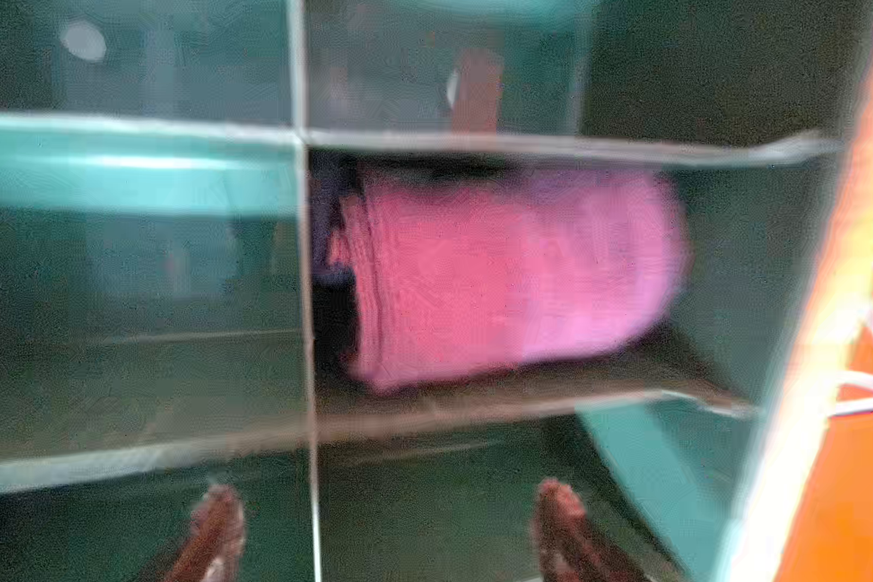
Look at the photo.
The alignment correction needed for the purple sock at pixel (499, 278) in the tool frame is 3cm to the right and 5cm up.
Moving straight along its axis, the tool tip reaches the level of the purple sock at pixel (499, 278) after 2cm.
